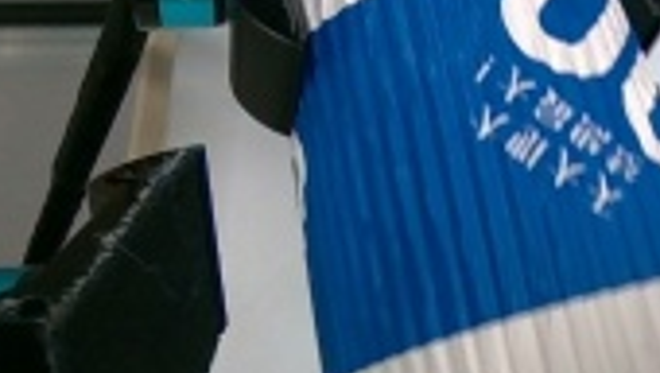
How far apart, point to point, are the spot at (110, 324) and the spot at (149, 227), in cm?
About 1.3 centimeters
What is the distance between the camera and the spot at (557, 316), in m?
About 0.097 meters
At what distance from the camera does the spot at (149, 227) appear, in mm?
About 91 millimeters
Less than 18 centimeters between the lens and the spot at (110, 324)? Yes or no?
Yes
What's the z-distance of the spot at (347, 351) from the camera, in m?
About 0.111 meters
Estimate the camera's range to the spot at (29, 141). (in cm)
About 136.2 centimeters
